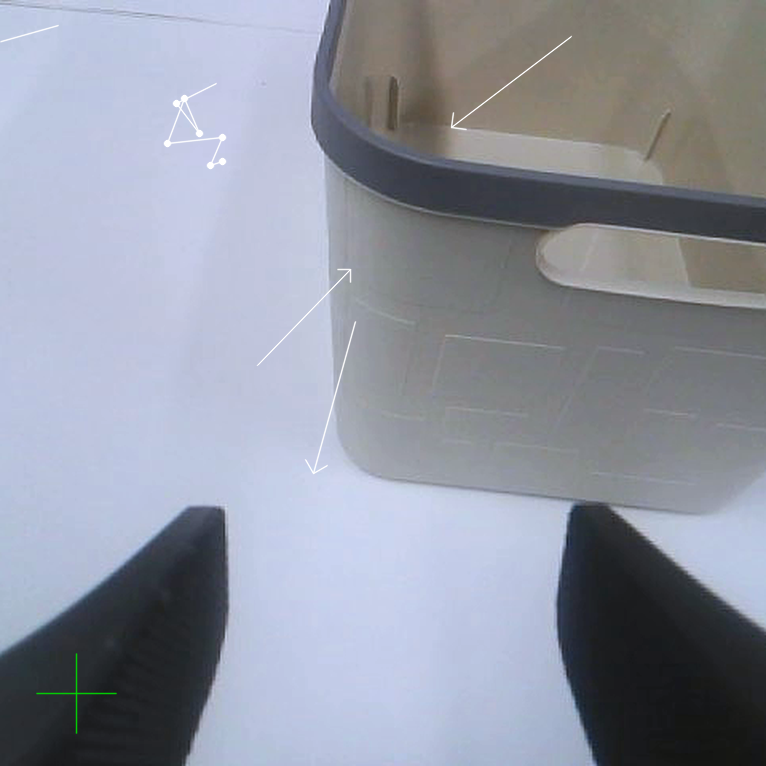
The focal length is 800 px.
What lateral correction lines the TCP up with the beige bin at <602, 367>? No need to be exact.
Looks like 3 in right.
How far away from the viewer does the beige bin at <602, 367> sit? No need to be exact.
12 in from the camera.
